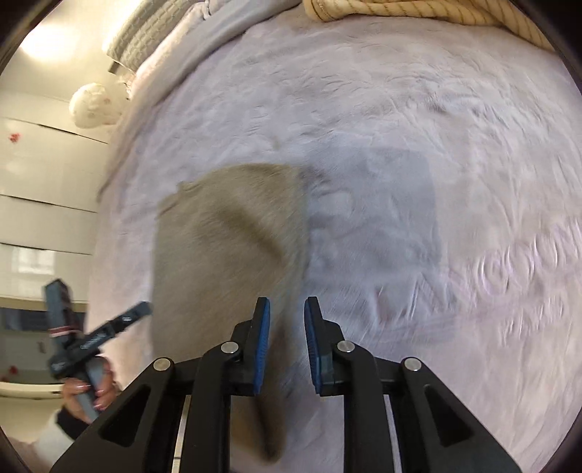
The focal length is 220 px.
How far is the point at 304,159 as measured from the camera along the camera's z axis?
0.184 meters

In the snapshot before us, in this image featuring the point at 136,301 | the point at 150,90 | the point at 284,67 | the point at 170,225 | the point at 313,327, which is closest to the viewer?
the point at 313,327

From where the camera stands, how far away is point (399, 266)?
129mm

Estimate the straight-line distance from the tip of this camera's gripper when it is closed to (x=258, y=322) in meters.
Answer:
0.039

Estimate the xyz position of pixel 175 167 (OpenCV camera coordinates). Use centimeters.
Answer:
(-18.5, -13.5, 32.4)

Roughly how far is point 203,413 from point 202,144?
322 mm

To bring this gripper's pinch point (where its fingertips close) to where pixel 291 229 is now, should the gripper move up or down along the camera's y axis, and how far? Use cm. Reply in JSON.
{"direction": "up", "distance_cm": 5.1}

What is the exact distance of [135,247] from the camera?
1.279 feet

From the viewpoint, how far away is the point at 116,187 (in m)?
0.580

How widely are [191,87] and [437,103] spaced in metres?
0.477

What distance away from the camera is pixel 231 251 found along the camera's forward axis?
0.650 feet

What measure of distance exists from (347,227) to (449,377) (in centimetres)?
12.5

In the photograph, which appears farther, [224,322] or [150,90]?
[150,90]

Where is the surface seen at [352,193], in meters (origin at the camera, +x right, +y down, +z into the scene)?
(0.048, -0.040, 0.156)

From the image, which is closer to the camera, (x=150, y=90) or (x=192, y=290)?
(x=192, y=290)

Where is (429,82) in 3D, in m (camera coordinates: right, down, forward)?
(0.115, -0.135, 0.118)

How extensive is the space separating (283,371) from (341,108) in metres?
0.222

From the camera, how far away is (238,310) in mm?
175

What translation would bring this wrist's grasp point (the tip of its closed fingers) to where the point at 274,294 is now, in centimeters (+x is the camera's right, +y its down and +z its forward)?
(-1.0, -0.4, 3.3)

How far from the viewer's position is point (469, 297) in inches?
3.88

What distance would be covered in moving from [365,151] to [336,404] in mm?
186

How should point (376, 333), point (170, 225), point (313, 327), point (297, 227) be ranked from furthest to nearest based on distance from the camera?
point (170, 225) → point (297, 227) → point (376, 333) → point (313, 327)

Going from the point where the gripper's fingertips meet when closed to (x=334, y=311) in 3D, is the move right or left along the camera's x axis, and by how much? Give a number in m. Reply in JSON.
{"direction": "right", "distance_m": 0.032}

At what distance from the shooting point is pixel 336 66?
0.554ft

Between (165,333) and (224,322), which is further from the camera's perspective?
(165,333)

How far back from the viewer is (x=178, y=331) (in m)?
0.223

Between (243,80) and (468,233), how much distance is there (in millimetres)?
333
